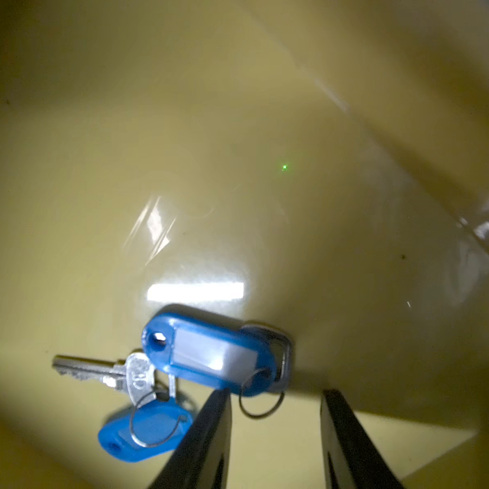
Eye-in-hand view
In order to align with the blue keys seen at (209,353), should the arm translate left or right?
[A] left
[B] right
[A] left
